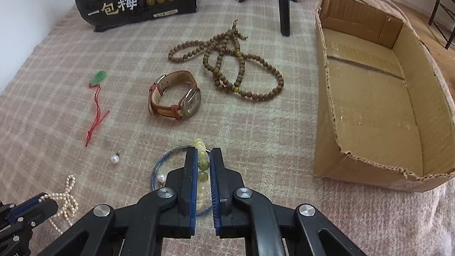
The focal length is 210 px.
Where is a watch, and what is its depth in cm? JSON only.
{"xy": [187, 105], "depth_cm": 21.2}
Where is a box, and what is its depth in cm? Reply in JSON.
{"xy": [362, 111], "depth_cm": 17.9}
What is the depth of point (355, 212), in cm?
12.6
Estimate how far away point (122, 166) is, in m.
0.197
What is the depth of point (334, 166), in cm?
11.9
